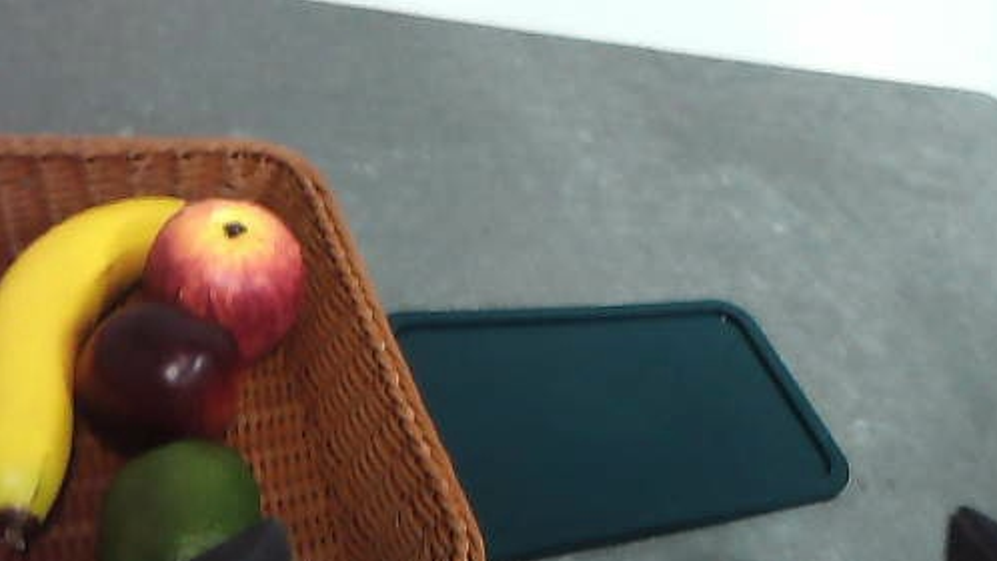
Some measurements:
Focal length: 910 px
Operator: Pushing the basket seen at 337,437 from its left side in the image, would it travel toward the edge or the middle of the photo?
Robot: the middle
Operator: Which half, top or bottom, does the red-orange apple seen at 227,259 occupy after the frame is given a three-quarter turn clockwise?
Robot: bottom
Operator: Should I tell a person facing the camera to turn to their right from the red-orange apple to find the yellow fruit seen at 53,293?
Robot: yes
Operator: Would a gripper entering from the left border of the photo reach the basket seen at 337,437 sooner than one entering from the right border?
Robot: yes
Operator: Were the photo reflected across its horizontal midline, where would the yellow fruit seen at 53,293 end up, right or left?
Robot: left
